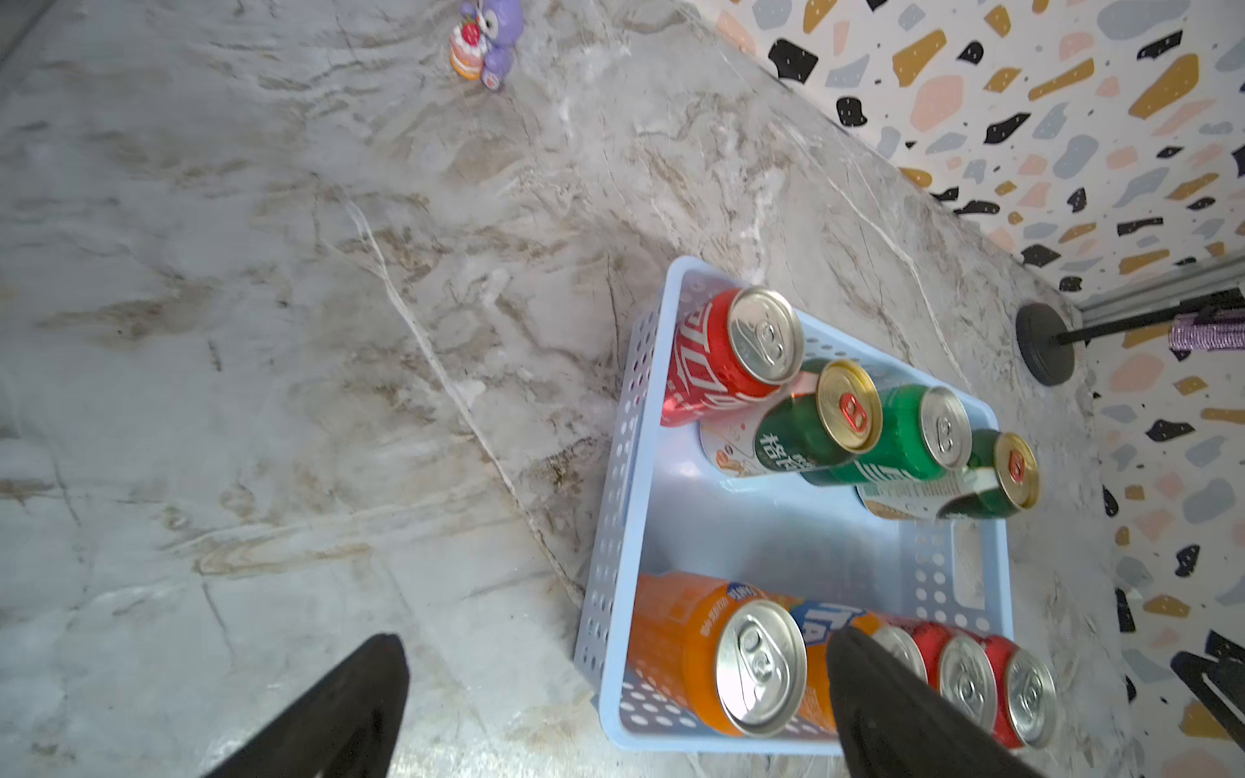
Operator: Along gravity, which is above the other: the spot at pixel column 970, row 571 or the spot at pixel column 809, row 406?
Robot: the spot at pixel column 809, row 406
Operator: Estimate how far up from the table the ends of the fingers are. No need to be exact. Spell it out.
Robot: nineteen centimetres
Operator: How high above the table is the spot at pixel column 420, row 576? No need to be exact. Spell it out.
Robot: zero centimetres
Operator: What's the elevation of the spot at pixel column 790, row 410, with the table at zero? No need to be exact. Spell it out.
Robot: ten centimetres
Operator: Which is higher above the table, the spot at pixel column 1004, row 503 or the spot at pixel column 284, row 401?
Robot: the spot at pixel column 1004, row 503
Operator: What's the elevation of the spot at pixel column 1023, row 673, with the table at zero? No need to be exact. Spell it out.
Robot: eleven centimetres
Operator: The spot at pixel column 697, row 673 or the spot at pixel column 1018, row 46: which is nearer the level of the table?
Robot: the spot at pixel column 697, row 673
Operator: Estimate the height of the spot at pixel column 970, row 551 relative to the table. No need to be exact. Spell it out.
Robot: five centimetres
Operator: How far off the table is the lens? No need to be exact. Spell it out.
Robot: twenty-nine centimetres
